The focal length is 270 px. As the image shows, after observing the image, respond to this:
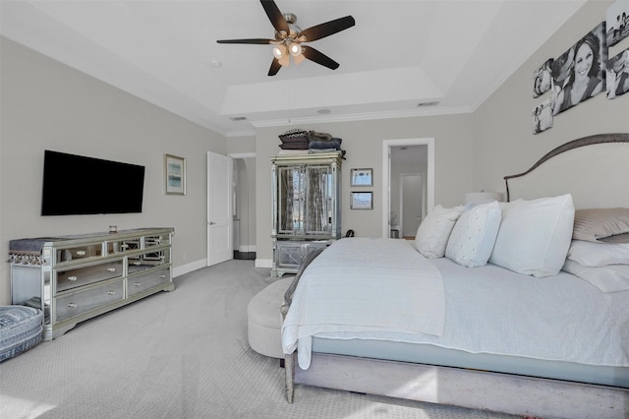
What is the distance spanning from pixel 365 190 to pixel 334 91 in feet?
5.33

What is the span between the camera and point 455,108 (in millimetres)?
4215

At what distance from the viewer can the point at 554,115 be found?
89.3 inches

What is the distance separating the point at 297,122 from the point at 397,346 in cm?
408

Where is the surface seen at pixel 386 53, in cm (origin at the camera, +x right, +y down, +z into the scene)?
(90, -195, 339)

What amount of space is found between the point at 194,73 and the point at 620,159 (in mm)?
4288

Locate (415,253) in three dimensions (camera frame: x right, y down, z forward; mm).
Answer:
(766, 333, 2062)

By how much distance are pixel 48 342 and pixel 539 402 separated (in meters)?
3.41

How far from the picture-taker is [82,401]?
1.56 m

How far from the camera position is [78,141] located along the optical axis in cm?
295

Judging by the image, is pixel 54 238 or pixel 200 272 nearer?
pixel 54 238

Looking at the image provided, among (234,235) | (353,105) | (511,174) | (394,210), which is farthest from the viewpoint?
(394,210)

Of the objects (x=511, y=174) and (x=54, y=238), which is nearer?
(x=54, y=238)

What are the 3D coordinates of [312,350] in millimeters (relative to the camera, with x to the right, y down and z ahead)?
(-14, 803, 1543)

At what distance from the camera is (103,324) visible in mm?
2611

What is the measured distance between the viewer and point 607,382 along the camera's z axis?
1244mm

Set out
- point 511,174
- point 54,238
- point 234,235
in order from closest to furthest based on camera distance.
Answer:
point 54,238 < point 511,174 < point 234,235

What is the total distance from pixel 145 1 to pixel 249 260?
434 centimetres

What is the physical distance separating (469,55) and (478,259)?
7.63ft

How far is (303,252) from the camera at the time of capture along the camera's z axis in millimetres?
4219

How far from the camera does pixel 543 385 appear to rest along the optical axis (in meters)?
1.29

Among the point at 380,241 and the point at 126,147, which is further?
the point at 126,147

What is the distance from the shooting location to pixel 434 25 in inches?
109
